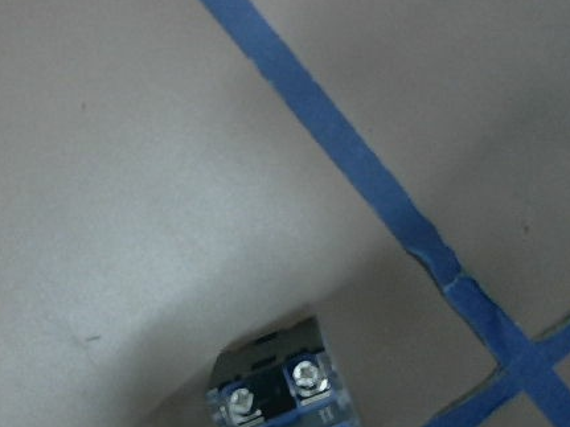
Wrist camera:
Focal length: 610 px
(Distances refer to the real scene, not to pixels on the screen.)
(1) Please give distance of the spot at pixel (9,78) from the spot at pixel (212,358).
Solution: About 9.1 centimeters, straight-line.
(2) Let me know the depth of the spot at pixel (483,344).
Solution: It's about 16.7 centimeters away.
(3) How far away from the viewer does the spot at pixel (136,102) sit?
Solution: Depth: 16.2 centimeters.
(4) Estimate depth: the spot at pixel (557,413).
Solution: 16.9 centimeters, roughly.
